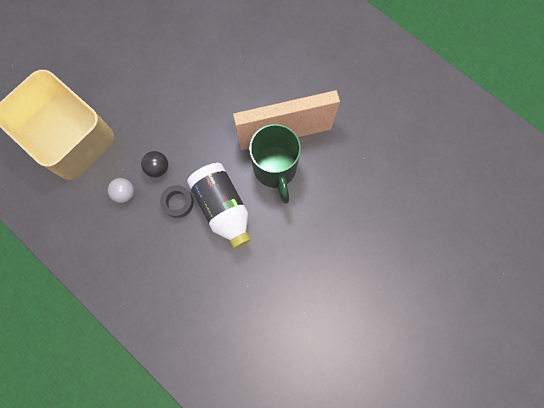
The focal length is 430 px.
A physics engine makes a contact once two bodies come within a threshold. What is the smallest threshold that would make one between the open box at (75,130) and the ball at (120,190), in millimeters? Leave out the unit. 59
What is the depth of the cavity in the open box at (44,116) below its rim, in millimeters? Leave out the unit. 69
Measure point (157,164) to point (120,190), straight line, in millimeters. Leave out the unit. 71
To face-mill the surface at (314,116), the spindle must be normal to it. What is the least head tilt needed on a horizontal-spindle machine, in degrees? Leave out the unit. 0
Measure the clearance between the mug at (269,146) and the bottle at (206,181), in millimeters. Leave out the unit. 40
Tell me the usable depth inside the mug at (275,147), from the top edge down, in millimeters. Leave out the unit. 87
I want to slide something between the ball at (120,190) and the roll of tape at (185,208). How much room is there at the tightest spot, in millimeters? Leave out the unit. 45
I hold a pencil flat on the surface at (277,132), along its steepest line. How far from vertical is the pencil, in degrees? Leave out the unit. 0
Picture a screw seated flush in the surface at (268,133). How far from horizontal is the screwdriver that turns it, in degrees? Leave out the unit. 1
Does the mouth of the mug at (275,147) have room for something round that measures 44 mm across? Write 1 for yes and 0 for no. 1
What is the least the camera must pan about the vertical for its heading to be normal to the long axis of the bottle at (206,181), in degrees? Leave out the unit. 62
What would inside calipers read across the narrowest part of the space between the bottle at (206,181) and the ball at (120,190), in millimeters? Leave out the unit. 90
